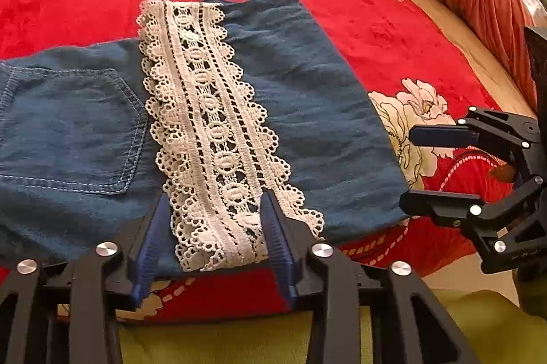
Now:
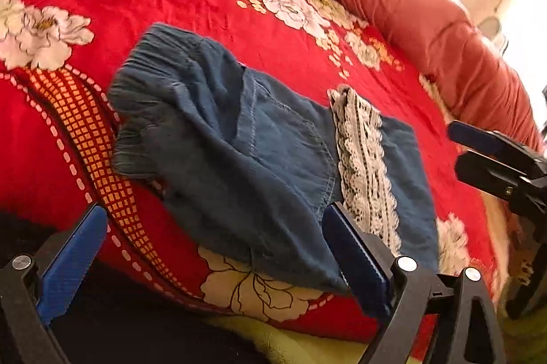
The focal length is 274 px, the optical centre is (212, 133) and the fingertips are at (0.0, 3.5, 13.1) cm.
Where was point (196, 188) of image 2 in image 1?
out of view
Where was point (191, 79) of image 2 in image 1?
out of view
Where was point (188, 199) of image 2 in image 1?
out of view
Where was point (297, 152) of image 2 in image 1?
[88, 117]
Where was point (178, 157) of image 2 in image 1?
out of view
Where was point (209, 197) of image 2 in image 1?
out of view
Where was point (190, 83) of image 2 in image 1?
out of view
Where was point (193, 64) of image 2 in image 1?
out of view
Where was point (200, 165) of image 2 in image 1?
out of view
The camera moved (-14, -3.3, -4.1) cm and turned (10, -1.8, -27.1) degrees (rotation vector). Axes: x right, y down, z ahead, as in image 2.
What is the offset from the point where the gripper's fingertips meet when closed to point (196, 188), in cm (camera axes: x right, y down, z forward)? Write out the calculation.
Same point in image 1: out of view, so can't triangulate
Estimated depth ≈ 13.7 cm
Right of the camera = (x - centre x) * depth / focal length = (196 - 212) * 13.7 / 274 = -0.8 cm
Down from the camera = (y - centre y) * depth / focal length = (188 - 133) * 13.7 / 274 = 2.8 cm
From the fingertips = (right, down, depth) - fingertips = (-0.8, 2.8, 13.7) - (0.0, 3.5, 13.1) = (-0.8, -0.7, 0.6) cm
Would the fingertips close on that exact spot? maybe
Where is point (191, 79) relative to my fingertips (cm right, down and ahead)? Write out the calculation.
Same point in image 1: out of view, so can't triangulate
Estimated depth ≈ 16.1 cm
Right of the camera = (x - centre x) * depth / focal length = (191 - 212) * 16.1 / 274 = -1.2 cm
Down from the camera = (y - centre y) * depth / focal length = (79 - 133) * 16.1 / 274 = -3.2 cm
From the fingertips = (right, down, depth) - fingertips = (-1.2, -3.2, 16.1) - (0.0, 3.5, 13.1) = (-1.2, -6.7, 3.0) cm
Would the fingertips close on that exact spot? no
